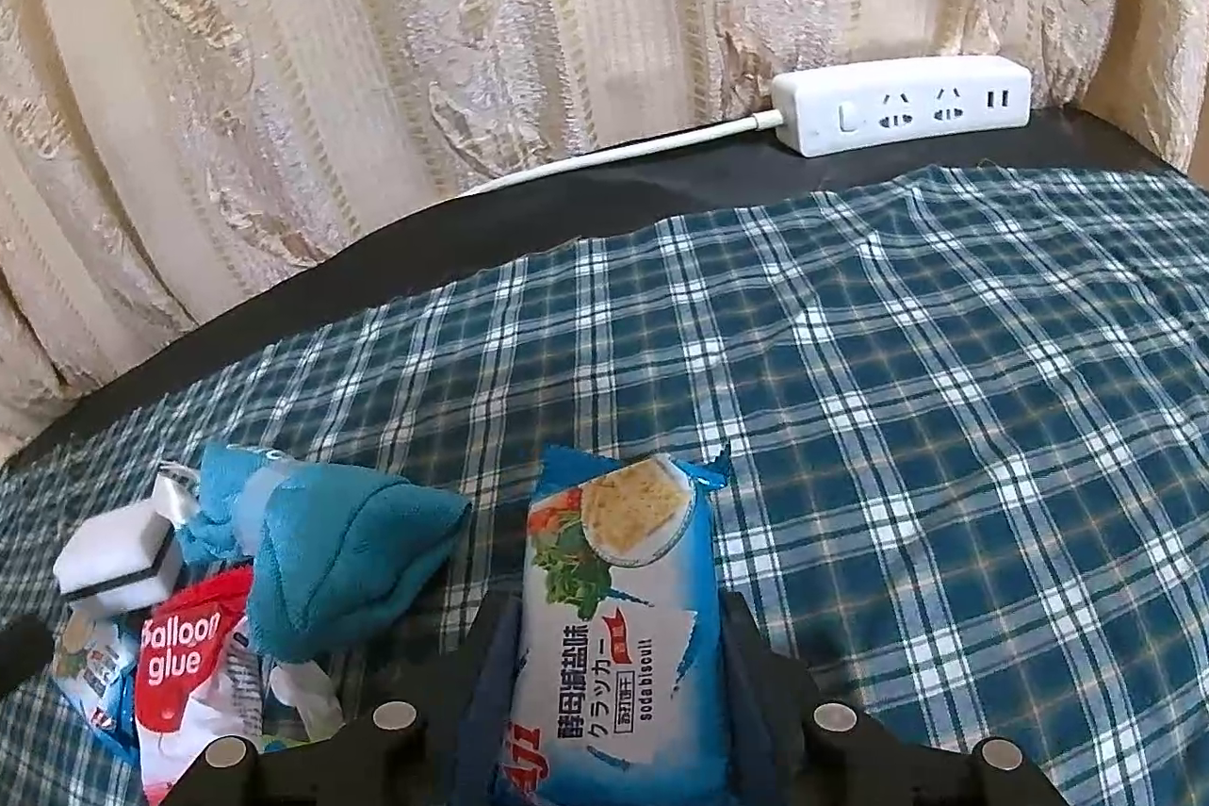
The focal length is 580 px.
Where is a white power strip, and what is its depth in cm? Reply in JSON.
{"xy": [853, 106], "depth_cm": 25.6}
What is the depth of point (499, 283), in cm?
25.9
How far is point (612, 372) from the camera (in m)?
0.20
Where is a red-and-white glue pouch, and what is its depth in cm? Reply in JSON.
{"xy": [198, 689], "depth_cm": 12.2}
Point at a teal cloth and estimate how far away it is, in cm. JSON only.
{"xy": [351, 545], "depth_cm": 13.0}
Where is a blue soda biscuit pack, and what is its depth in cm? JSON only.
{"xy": [617, 728], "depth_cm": 9.4}
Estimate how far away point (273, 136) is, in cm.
26.6
